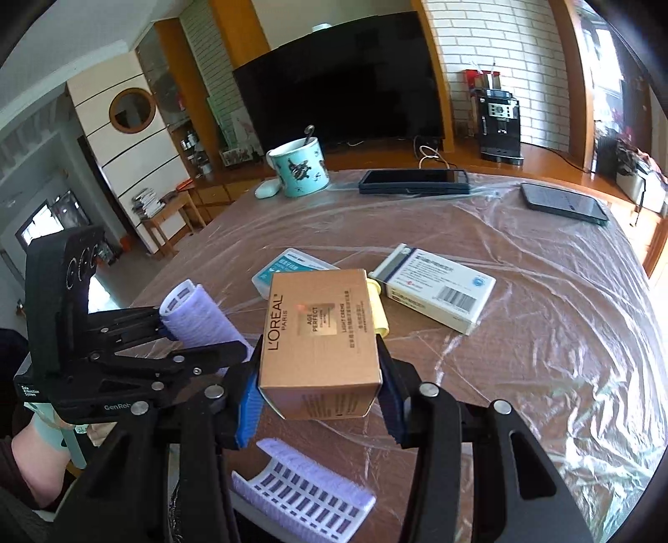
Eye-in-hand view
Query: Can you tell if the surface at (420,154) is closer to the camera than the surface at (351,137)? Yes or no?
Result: Yes.
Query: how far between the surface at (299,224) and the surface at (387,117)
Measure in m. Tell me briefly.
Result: The distance from the surface at (299,224) to the surface at (387,117) is 1.217 metres.
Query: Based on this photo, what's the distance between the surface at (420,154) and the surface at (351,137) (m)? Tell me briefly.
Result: Measured in 3D, the distance from the surface at (420,154) to the surface at (351,137) is 0.452 metres.
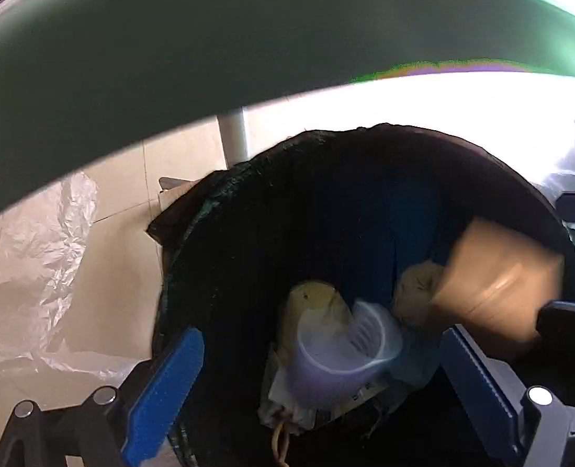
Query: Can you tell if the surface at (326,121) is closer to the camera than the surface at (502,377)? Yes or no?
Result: No.
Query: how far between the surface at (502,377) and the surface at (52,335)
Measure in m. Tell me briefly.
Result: The distance from the surface at (502,377) to the surface at (52,335) is 0.466 metres.
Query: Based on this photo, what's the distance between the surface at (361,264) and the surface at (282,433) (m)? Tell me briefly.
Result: Measured in 3D, the distance from the surface at (361,264) to the surface at (282,433) is 0.131 metres.
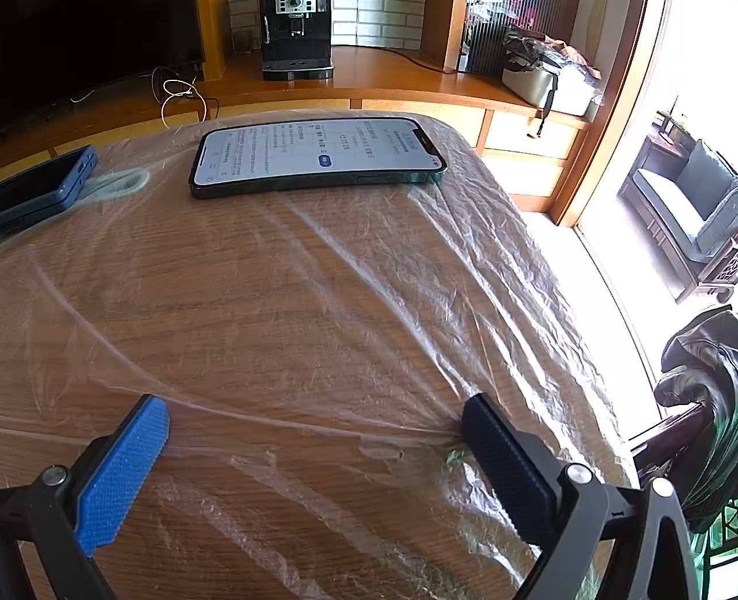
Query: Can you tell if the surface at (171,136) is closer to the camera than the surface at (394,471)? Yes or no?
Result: No.
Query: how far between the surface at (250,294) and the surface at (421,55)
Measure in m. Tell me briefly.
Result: The distance from the surface at (250,294) to the surface at (421,55) is 1.557 metres.
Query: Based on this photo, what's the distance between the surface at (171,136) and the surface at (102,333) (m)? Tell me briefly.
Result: Measured in 3D, the distance from the surface at (171,136) to the surface at (102,333) is 0.159 metres.
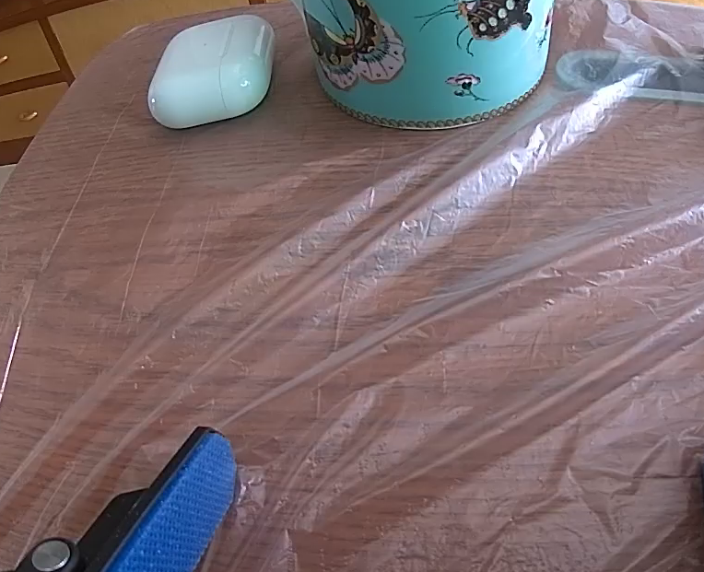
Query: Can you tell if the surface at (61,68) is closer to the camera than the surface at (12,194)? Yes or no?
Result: No.
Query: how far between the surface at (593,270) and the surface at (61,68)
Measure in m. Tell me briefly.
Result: The distance from the surface at (593,270) to the surface at (61,68) is 1.510 metres.
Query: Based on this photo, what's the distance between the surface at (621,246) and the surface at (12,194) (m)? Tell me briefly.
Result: Measured in 3D, the distance from the surface at (621,246) to the surface at (12,194) is 0.213 metres.
